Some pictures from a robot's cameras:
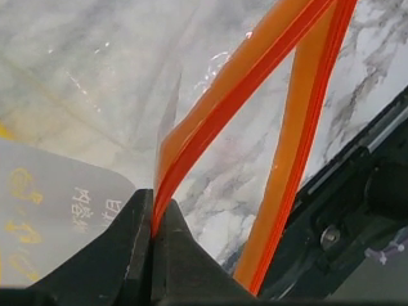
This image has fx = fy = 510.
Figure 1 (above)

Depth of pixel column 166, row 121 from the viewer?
Approximately 15.9 inches
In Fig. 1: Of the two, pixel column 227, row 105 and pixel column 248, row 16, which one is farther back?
Pixel column 248, row 16
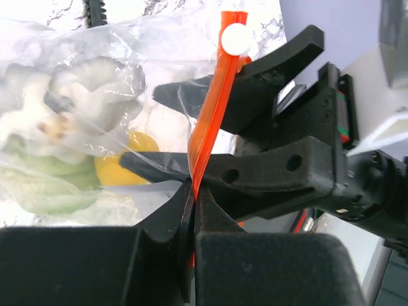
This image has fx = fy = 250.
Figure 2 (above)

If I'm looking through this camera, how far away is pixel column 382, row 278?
Approximately 79.7 inches
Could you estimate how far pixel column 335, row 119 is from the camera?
Approximately 4.5 inches
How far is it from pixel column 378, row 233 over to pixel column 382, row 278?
Approximately 97.5 inches
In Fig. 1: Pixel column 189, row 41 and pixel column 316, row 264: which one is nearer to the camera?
Pixel column 189, row 41
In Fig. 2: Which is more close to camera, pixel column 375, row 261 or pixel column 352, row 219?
Pixel column 352, row 219
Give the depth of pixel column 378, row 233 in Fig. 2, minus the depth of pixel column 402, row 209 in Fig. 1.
-14.5 inches
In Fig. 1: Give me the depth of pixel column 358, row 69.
Approximately 21.1 inches
